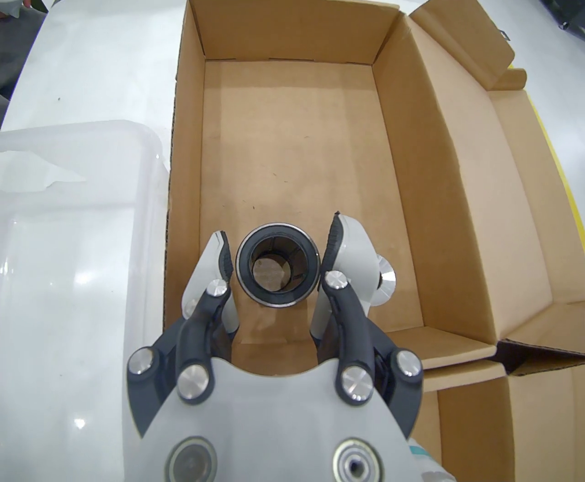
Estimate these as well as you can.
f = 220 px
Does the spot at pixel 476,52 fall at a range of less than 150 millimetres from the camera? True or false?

False.

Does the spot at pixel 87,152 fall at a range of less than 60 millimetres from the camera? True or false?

False.

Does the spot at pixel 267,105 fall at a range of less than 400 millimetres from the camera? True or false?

True.

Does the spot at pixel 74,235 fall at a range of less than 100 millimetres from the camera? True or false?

False.

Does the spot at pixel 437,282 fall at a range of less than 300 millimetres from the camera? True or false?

True.

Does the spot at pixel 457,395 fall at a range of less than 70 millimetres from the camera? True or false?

False.

